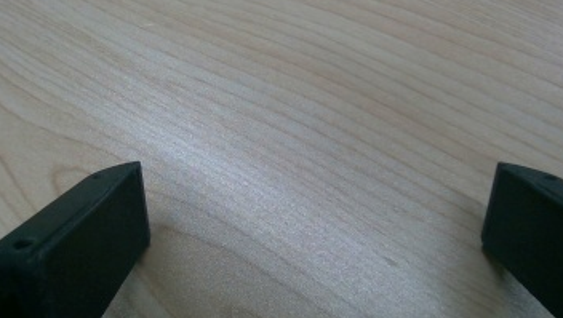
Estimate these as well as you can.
<question>How far is the surface at (362, 194) from the table at (306, 80)? [centimeters] Leave out the unit.</question>
<answer>4.4</answer>
<question>Is it the surface at (522, 218) or the surface at (383, 146) that's farther from the camera?</question>
<answer>surface at (383, 146)</answer>
<question>Estimate how far from the lens the table at (306, 80) is. [centimeters] Leave out the unit.</question>
<answer>12.0</answer>
<question>Depth estimate for the surface at (339, 103), please. [centimeters] Leave out the unit.</question>
<answer>11.6</answer>
<question>Which has the larger depth value, the surface at (109, 237) or the surface at (154, 8)?</question>
<answer>surface at (154, 8)</answer>
<question>Estimate the camera's range to the surface at (362, 194). [centimeters] Leave out the unit.</question>
<answer>10.2</answer>
<question>what's the real distance the surface at (351, 272) to the surface at (339, 103)
[centimeters] Leave out the unit.</question>
<answer>5.4</answer>
